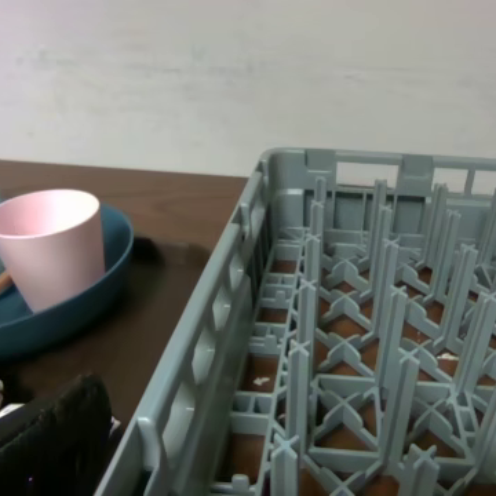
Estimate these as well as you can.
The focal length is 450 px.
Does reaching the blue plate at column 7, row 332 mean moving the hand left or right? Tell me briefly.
Hmm, left.

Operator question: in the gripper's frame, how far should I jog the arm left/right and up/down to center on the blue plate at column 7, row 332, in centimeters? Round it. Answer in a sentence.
It's 20 cm left and 10 cm down in the gripper's frame.

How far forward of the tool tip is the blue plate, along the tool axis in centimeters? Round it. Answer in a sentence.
That'd be 16 cm.

